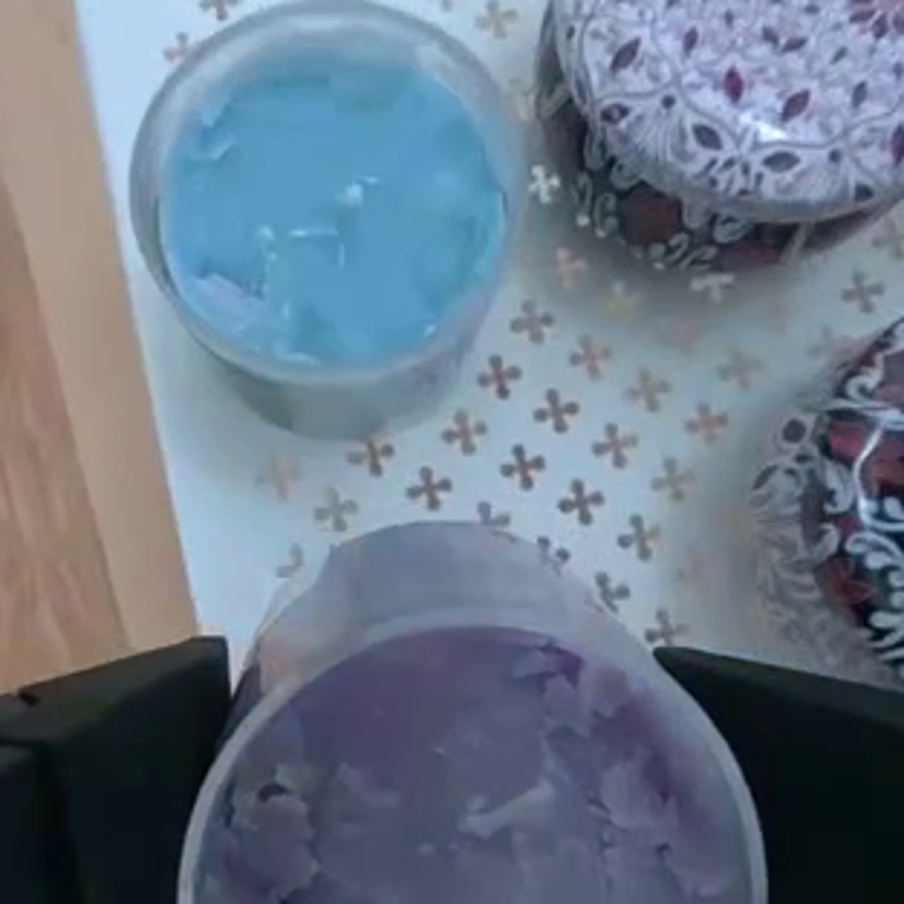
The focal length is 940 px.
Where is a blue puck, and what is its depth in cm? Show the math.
Position in the image: (327, 200)
Edge pixels: (181, 318), (501, 89)
Size in the image = sqrt((501 - 181)^2 + (318 - 89)^2) = 393 px
Actual size: about 5.3 cm
Distance from the camera = focal length * actual size / size in the image = 940 * 5.3 / 393 = 12.7 cm
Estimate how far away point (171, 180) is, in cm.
12.4
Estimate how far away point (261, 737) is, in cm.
7.9
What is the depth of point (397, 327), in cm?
12.2
